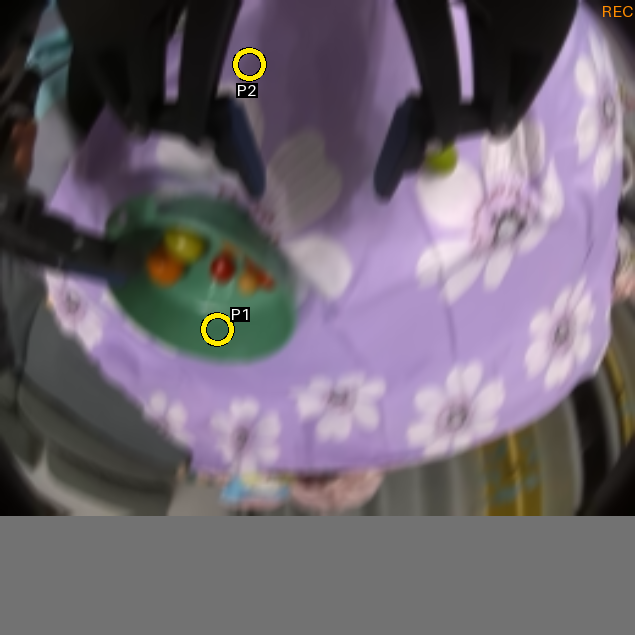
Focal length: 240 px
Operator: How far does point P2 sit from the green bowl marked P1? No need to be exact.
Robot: ~29 centimeters
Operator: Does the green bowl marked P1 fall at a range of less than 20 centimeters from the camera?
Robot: No
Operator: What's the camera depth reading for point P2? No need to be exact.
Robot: ~13 centimeters
